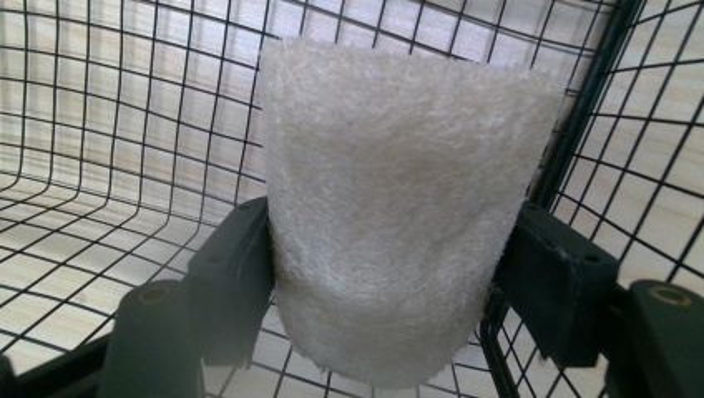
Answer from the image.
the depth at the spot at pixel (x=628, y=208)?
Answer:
about 13cm
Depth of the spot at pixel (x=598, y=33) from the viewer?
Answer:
about 11cm
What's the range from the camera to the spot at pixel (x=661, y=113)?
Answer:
about 12cm
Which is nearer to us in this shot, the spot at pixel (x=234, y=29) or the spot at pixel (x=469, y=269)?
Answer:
the spot at pixel (x=469, y=269)
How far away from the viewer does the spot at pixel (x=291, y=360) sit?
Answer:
about 16cm
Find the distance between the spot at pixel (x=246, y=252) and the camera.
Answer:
about 7cm
